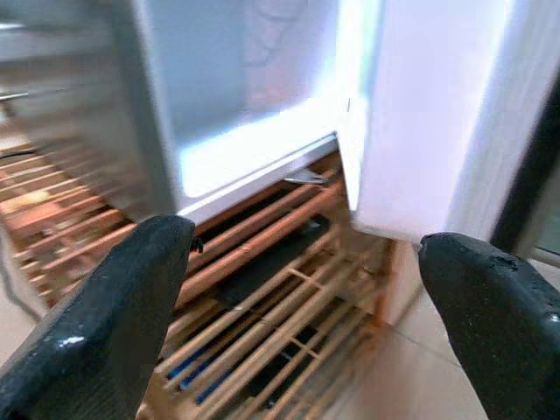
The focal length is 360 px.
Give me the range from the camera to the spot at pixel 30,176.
Approx. 0.502 m.
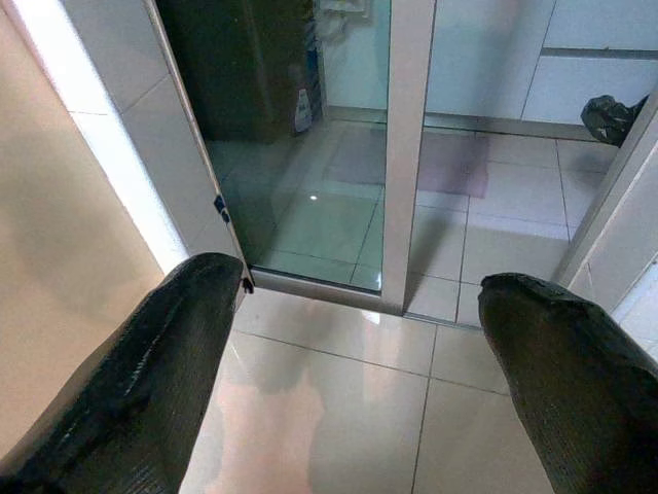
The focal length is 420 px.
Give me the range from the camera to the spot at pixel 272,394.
Approx. 0.815 m.
